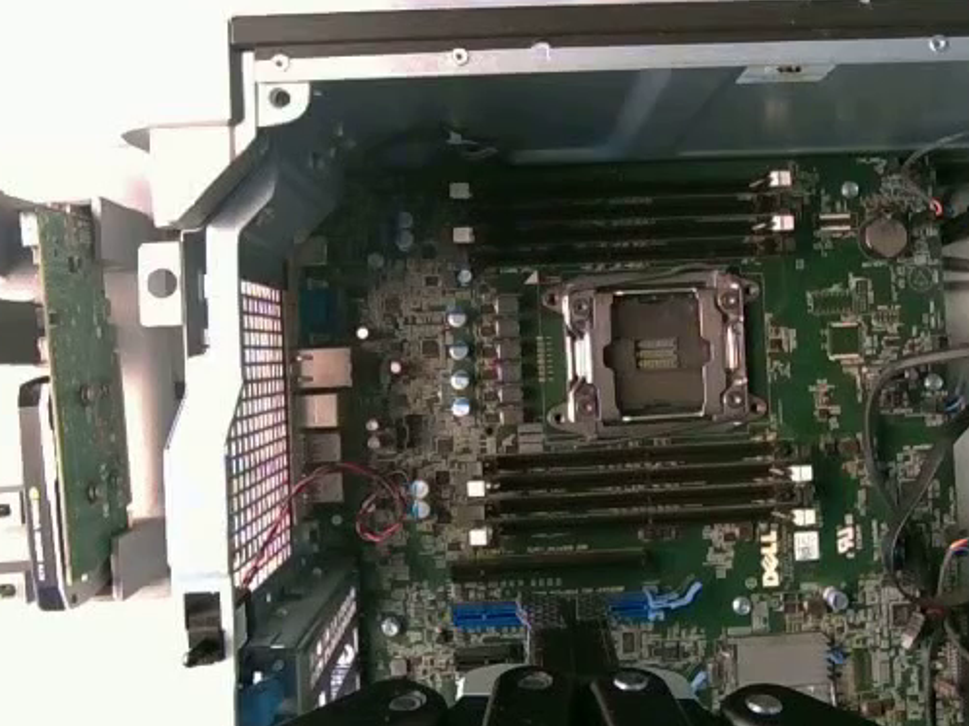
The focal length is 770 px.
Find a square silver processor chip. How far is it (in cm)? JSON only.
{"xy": [654, 341], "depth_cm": 36.2}
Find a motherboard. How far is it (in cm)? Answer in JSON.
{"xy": [598, 370], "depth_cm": 35.5}
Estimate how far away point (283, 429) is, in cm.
31.6
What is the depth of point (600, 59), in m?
0.221
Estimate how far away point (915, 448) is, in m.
0.364
